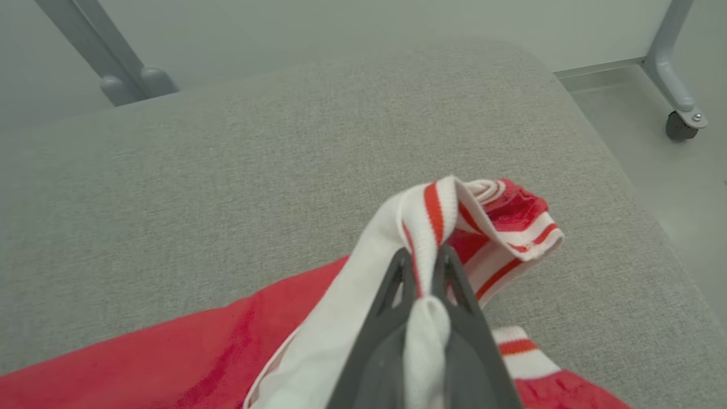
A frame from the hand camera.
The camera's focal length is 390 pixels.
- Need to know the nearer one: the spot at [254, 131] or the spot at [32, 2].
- The spot at [254, 131]
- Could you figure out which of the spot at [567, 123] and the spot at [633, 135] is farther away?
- The spot at [633, 135]
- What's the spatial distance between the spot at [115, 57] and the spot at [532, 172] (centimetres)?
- 66.7 centimeters
